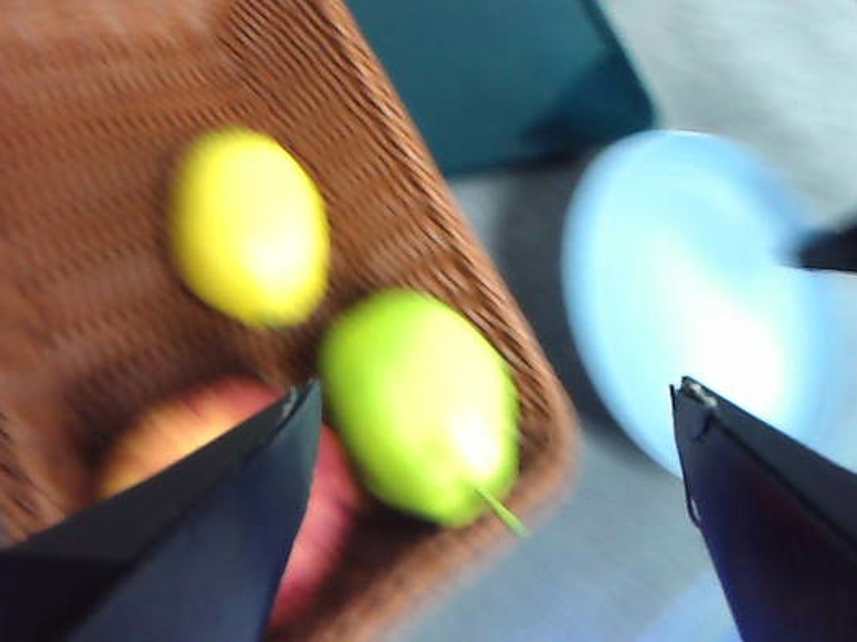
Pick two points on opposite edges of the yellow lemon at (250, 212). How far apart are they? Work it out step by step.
Real size: about 8.0 cm
Opposite edges: (250, 129), (250, 326)
Size in pixels = 326 - 129 = 197 px
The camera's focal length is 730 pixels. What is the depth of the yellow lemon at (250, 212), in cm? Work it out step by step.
Distance from the camera = focal length * real size / size in pixels = 730 * 8.0 / 197 = 29.6 cm
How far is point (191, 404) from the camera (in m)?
0.232
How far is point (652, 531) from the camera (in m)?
0.081
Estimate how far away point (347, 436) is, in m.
0.271
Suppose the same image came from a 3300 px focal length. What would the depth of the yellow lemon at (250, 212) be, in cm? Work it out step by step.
Distance from the camera = focal length * real size / size in pixels = 3300 * 8.0 / 197 = 134.0 cm
